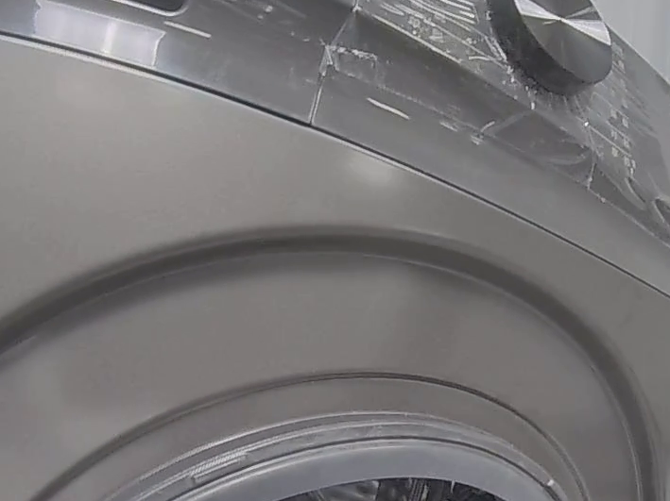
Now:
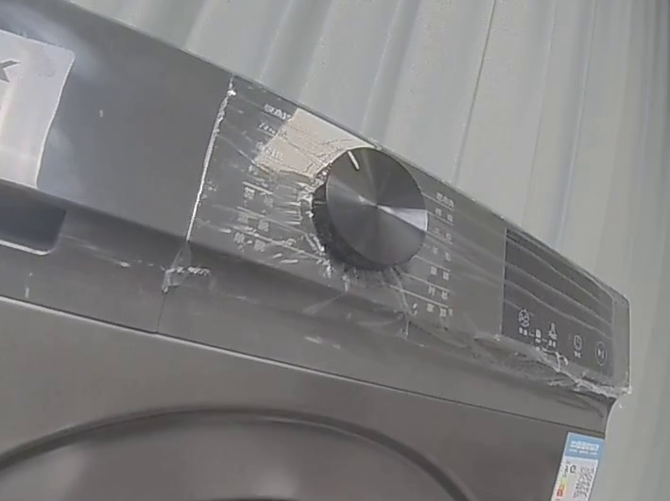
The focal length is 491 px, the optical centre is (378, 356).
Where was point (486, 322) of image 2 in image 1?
[665, 185]
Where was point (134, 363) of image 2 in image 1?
[279, 162]
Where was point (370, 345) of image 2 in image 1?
[553, 186]
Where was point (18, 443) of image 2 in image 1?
[113, 263]
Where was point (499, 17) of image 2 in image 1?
out of view
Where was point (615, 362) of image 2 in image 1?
out of view
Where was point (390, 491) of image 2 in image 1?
[561, 382]
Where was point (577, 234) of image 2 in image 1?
out of view
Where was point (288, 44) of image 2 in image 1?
out of view
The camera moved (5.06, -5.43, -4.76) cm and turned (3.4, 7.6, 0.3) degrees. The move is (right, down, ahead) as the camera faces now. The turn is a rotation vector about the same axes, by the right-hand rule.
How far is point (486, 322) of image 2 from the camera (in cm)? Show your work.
Match in image 1: (665, 185)
Lens distortion: too large to triangulate
Estimated depth ~ 29.2 cm
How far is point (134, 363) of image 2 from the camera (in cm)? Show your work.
Match in image 1: (279, 162)
Lens distortion: too large to triangulate
Estimated depth ~ 19.0 cm
